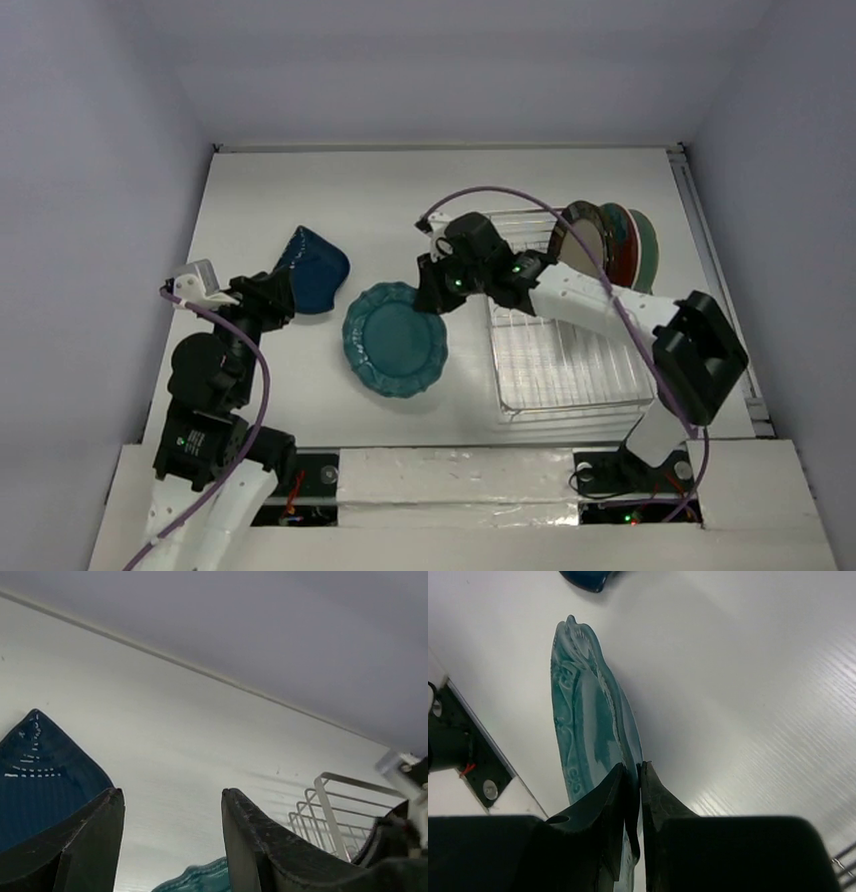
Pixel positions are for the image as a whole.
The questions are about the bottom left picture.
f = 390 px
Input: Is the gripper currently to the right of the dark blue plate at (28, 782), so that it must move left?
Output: Yep.
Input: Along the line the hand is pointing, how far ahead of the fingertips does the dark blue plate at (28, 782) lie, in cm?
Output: Approx. 15.8 centimeters.
